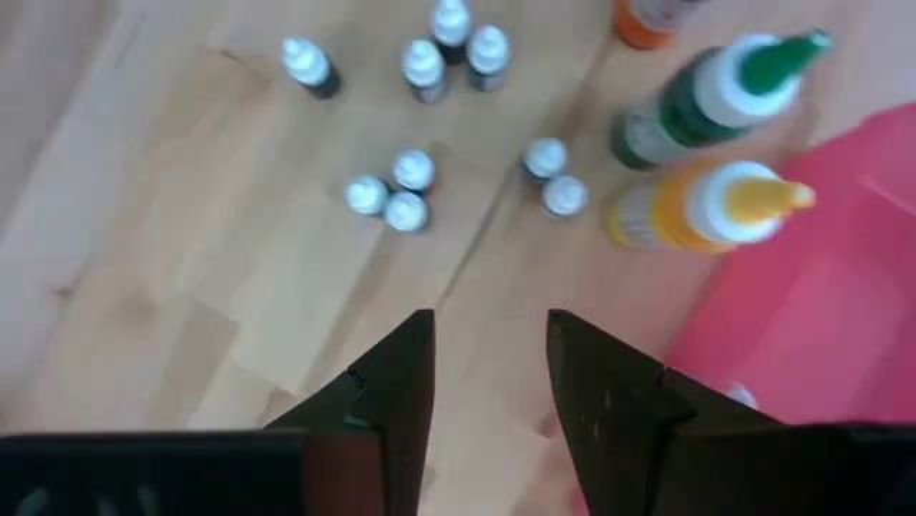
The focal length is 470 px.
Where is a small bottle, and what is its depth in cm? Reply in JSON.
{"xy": [309, 66], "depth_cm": 20.6}
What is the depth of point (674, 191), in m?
0.171
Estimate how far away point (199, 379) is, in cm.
24.9
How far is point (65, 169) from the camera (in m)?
0.246
